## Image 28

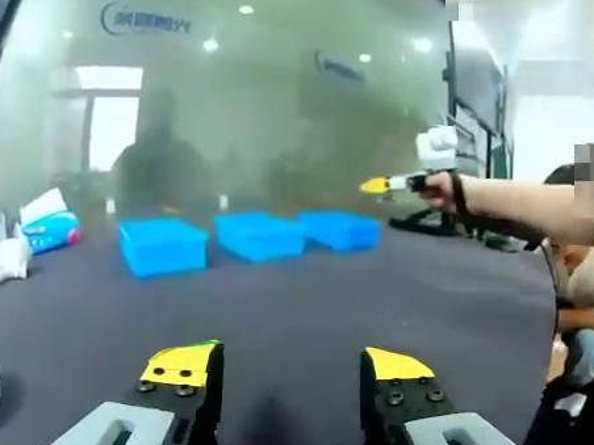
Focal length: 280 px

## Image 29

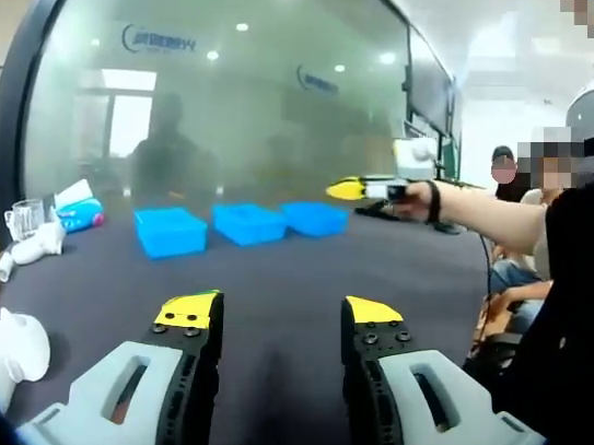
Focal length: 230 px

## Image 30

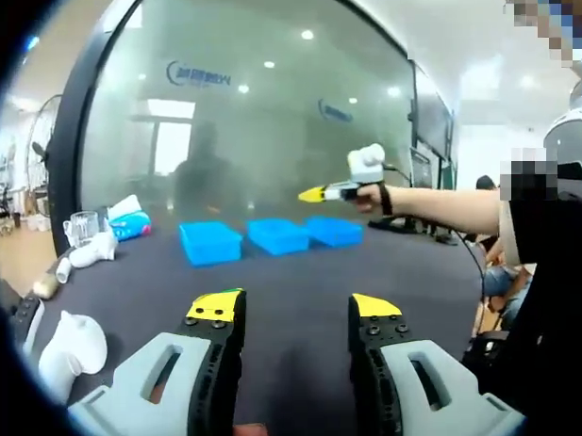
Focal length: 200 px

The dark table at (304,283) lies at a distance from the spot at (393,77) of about 1514mm.
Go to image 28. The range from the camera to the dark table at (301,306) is 309mm.
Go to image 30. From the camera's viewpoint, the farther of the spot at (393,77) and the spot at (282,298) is the spot at (393,77).
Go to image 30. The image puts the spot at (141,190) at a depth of 497mm.
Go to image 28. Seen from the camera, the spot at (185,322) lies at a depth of 248mm.
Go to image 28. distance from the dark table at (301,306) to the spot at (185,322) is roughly 131mm
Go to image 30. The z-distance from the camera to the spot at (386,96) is 1026mm.
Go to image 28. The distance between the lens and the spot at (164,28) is 507mm.
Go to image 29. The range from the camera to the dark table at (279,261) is 415mm.
